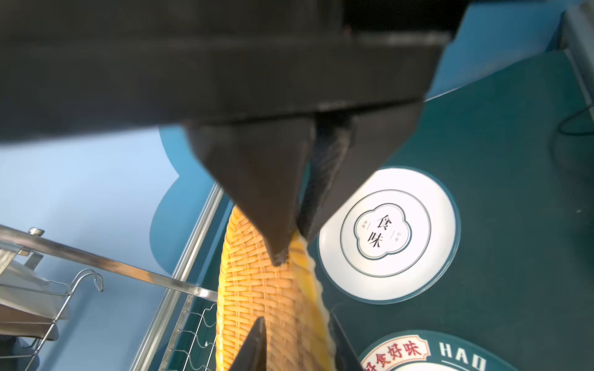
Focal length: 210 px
The distance from the camera to pixel (64,217) comes out to 42 cm.
The z-distance from the camera to pixel (128,295) is 48 cm.
How much farther pixel (446,240) is than pixel (503,336) from the camera: 6 cm.
Judging by eye, pixel (182,183) is 59 cm from the camera.
Going straight from pixel (446,240) to pixel (451,188) covers 7 cm.
Judging by eye, pixel (408,252) is 28 cm from the camera.
The distance from pixel (408,252) to pixel (182,183) is 57 cm.
The distance from the camera to pixel (451,188) comes out to 28 cm.
